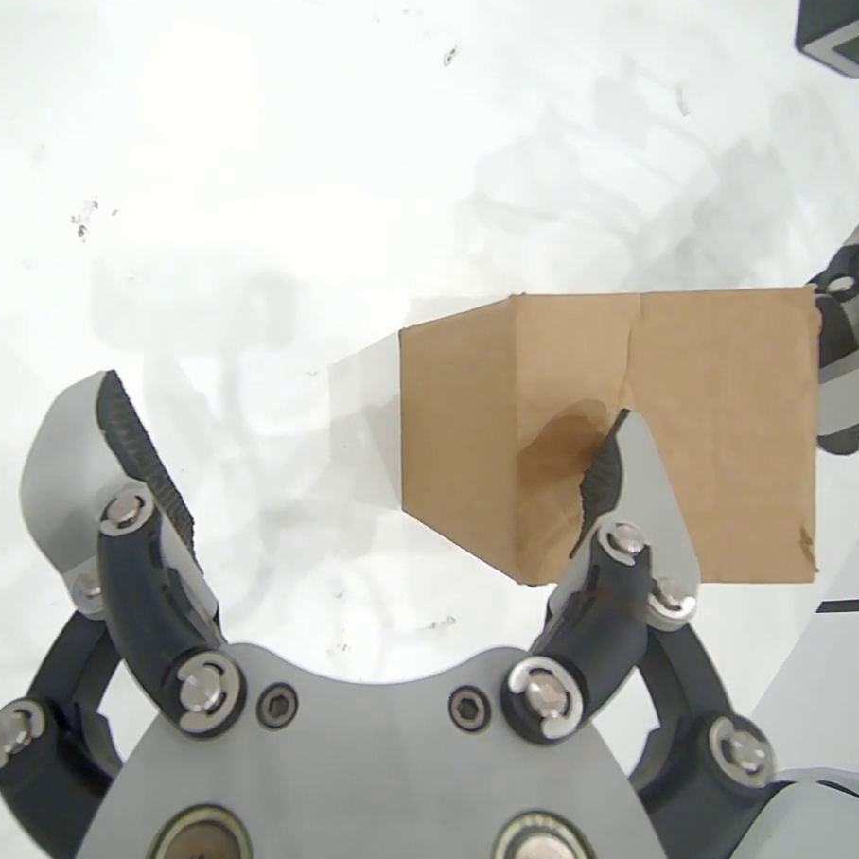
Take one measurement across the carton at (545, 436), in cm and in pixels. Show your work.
Physical span ≈ 14.2 cm
Edges: (383, 438), (814, 435)
Span in pixels = √((814 - 383)² + (438 - 435)²) = 431 px
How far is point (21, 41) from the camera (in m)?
0.148
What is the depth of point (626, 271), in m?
0.245
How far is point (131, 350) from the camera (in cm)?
16.3
